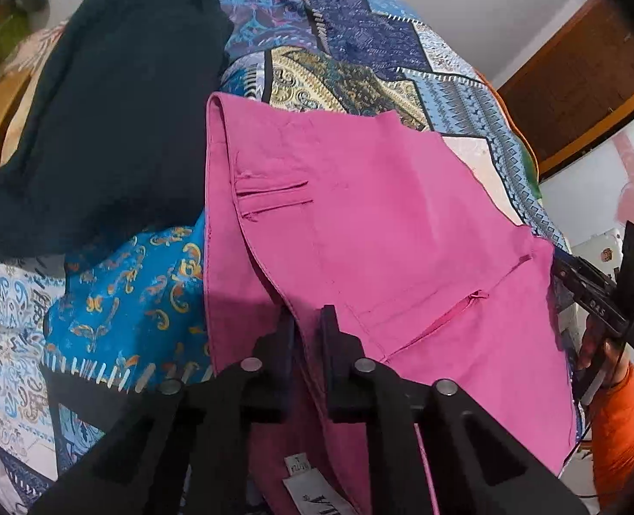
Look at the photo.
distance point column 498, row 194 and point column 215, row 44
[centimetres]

36.5 cm

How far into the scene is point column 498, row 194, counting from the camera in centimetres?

29.1 cm

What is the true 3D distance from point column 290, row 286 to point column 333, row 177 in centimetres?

8.9 cm

